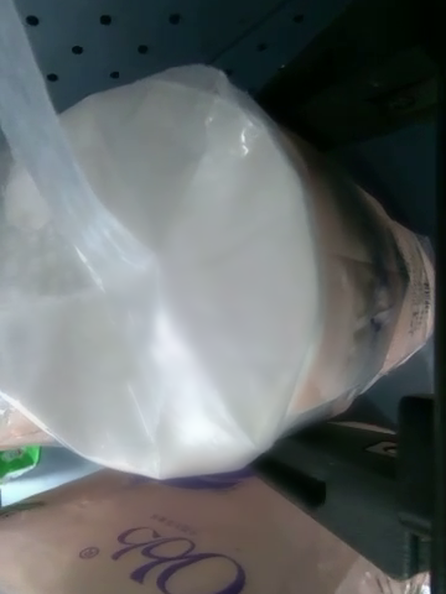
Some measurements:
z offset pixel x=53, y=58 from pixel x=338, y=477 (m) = 0.171
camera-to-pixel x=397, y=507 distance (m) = 0.064
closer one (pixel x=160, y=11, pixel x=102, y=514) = pixel x=102, y=514
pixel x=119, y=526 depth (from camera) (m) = 0.118
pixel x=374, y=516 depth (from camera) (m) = 0.068
